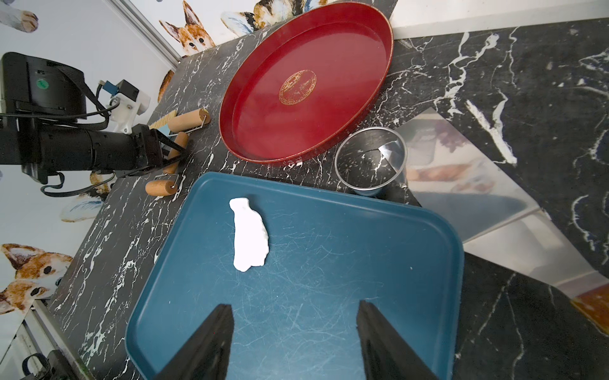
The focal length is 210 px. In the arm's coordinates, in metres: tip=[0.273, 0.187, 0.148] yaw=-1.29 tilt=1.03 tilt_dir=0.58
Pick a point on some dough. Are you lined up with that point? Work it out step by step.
Dough: at (250, 231)
Spot straight below the gripper: (358, 315)
Error right in the image ~ -0.122 m
Error up in the image ~ 0.088 m
Image right, in the arm's axes = (cos(yaw), sin(yaw)) = (cos(-1.29), sin(-1.29)) = (0.277, -0.961)
Image up, in the arm's axes = (-sin(yaw), cos(yaw)) = (0.961, 0.277)
Move = error right * image right + error up * image up = -0.122 * (0.277, -0.961) + 0.088 * (0.961, 0.277) = (0.051, 0.142) m
Target = tip + move = (0.273, 0.187) + (0.051, 0.142) = (0.324, 0.329) m
Length of the move = sqrt(0.051**2 + 0.142**2) = 0.151 m
Lined up (within 0.02 m)? 0.151 >= 0.02, so no
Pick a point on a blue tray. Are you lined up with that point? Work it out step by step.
Blue tray: at (354, 247)
Spot straight below the gripper: (358, 315)
Error right in the image ~ 0.004 m
Error up in the image ~ 0.058 m
Image right, in the arm's axes = (cos(yaw), sin(yaw)) = (cos(-1.29), sin(-1.29)) = (0.277, -0.961)
Image up, in the arm's axes = (-sin(yaw), cos(yaw)) = (0.961, 0.277)
Move = error right * image right + error up * image up = 0.004 * (0.277, -0.961) + 0.058 * (0.961, 0.277) = (0.057, 0.012) m
Target = tip + move = (0.273, 0.187) + (0.057, 0.012) = (0.330, 0.199) m
Length of the move = sqrt(0.057**2 + 0.012**2) = 0.058 m
Lined up (within 0.02 m)? 0.058 >= 0.02, so no
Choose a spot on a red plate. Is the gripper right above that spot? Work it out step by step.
Red plate: at (303, 90)
Spot straight below the gripper: (358, 315)
Error right in the image ~ -0.048 m
Error up in the image ~ 0.310 m
Image right, in the arm's axes = (cos(yaw), sin(yaw)) = (cos(-1.29), sin(-1.29)) = (0.277, -0.961)
Image up, in the arm's axes = (-sin(yaw), cos(yaw)) = (0.961, 0.277)
Move = error right * image right + error up * image up = -0.048 * (0.277, -0.961) + 0.310 * (0.961, 0.277) = (0.285, 0.132) m
Target = tip + move = (0.273, 0.187) + (0.285, 0.132) = (0.558, 0.319) m
Length of the move = sqrt(0.285**2 + 0.132**2) = 0.314 m
Lined up (within 0.02 m)? 0.314 >= 0.02, so no
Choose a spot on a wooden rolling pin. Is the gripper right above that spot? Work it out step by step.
Wooden rolling pin: at (159, 187)
Spot straight below the gripper: (358, 315)
Error right in the image ~ -0.344 m
Error up in the image ~ 0.199 m
Image right, in the arm's axes = (cos(yaw), sin(yaw)) = (cos(-1.29), sin(-1.29)) = (0.277, -0.961)
Image up, in the arm's axes = (-sin(yaw), cos(yaw)) = (0.961, 0.277)
Move = error right * image right + error up * image up = -0.344 * (0.277, -0.961) + 0.199 * (0.961, 0.277) = (0.096, 0.386) m
Target = tip + move = (0.273, 0.187) + (0.096, 0.386) = (0.369, 0.573) m
Length of the move = sqrt(0.096**2 + 0.386**2) = 0.398 m
Lined up (within 0.02 m)? 0.398 >= 0.02, so no
